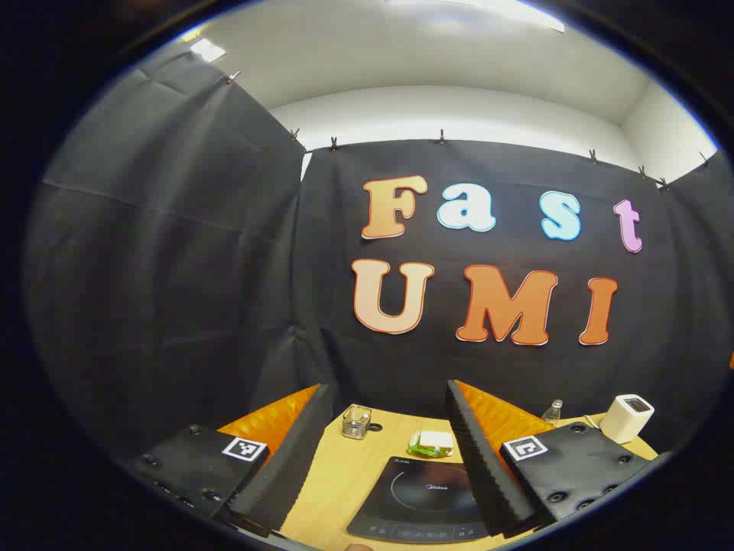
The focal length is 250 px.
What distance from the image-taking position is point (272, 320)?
2.949 feet

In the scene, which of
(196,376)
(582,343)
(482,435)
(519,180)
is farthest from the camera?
(519,180)

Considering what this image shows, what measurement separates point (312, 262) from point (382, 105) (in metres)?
1.21

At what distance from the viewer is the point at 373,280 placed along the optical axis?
0.94 metres

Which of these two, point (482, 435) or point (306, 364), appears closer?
point (482, 435)

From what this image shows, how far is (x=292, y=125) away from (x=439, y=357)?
2.02m

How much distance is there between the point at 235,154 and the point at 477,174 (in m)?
0.92

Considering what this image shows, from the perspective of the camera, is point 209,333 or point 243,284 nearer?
point 209,333

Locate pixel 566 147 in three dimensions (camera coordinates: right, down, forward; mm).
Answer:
(969, -734, 736)

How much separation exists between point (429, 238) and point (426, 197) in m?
0.20

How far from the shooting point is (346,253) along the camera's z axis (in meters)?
1.01

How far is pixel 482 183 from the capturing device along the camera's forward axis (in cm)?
83.0

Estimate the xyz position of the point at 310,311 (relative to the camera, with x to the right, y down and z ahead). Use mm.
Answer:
(-241, 171, 1013)

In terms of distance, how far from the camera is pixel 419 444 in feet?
1.78

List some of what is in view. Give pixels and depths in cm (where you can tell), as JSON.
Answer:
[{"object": "black induction cooktop", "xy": [424, 498]}, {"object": "small glass jar", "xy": [355, 423]}, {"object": "white toaster", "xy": [627, 418]}, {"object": "plate", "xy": [416, 439], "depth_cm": 60.0}, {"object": "clear bottle", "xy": [552, 412]}, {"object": "wooden table", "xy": [348, 475]}]

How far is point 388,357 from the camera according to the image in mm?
885

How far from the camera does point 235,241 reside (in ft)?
2.36

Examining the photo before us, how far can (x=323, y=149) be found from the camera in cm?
111.6
